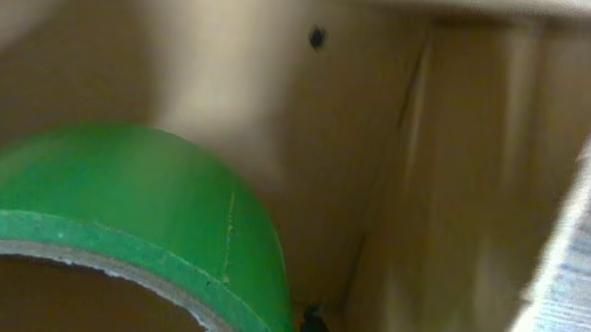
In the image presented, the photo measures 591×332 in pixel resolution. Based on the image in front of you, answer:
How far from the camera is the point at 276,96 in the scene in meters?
0.171

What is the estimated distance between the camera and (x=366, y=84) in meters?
0.172

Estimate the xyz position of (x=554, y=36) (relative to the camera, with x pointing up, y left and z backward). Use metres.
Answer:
(0.027, -0.055, -0.096)

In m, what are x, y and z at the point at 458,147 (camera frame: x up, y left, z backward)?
(0.005, -0.048, -0.132)

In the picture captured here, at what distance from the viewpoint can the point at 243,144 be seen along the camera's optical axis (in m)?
0.177

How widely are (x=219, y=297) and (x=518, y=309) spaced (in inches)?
2.50

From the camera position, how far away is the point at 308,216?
0.188 metres

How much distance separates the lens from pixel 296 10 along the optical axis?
0.529 ft

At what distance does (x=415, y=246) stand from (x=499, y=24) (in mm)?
70

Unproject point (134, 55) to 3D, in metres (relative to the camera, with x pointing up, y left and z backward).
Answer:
(0.041, 0.059, -0.163)

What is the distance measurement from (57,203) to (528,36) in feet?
0.344

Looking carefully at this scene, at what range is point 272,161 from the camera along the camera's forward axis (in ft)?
0.590

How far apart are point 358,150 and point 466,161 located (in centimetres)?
6.0

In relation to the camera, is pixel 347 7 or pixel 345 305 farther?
pixel 345 305

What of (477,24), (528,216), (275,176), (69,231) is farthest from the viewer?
(275,176)

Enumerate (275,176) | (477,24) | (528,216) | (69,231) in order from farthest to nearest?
(275,176)
(477,24)
(528,216)
(69,231)

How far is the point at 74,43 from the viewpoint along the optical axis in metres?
0.160

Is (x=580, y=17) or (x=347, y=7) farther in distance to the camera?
(x=347, y=7)

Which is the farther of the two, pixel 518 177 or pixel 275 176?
pixel 275 176

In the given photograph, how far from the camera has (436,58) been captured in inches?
6.43

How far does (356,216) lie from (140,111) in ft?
0.318

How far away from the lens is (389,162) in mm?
182
